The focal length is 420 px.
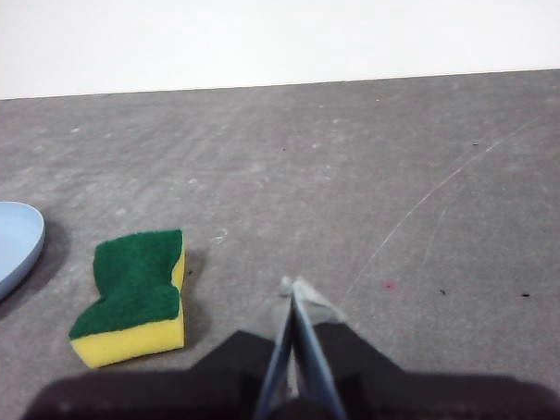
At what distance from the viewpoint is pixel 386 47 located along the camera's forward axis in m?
0.714

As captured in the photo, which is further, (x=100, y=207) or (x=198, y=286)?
(x=100, y=207)

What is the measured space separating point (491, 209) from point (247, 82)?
0.563 meters

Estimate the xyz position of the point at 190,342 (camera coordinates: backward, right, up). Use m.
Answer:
(-0.286, -0.061, -0.090)

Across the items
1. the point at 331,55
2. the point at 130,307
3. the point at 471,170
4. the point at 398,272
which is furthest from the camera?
the point at 331,55

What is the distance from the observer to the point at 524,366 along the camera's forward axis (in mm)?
236

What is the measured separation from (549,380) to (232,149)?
42.8 centimetres

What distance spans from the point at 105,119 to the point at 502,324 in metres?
0.681

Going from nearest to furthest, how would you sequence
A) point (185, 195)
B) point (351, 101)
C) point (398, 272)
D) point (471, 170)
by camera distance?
point (398, 272) < point (471, 170) < point (185, 195) < point (351, 101)

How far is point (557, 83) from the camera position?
2.003ft

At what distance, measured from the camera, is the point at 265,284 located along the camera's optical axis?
325mm

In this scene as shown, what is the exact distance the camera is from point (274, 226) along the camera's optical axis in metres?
0.390

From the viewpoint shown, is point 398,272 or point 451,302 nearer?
point 451,302

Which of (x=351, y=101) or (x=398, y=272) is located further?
(x=351, y=101)

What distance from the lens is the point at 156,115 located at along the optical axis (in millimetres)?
721

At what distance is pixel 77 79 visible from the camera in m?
0.890

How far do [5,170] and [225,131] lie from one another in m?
0.304

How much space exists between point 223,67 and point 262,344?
78.1 centimetres

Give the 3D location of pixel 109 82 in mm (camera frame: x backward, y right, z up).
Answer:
(-878, -351, 263)

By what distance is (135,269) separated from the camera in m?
0.305

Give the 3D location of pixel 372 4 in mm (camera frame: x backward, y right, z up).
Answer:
(-683, 152, 338)

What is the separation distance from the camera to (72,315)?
1.064 ft

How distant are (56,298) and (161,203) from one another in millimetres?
147
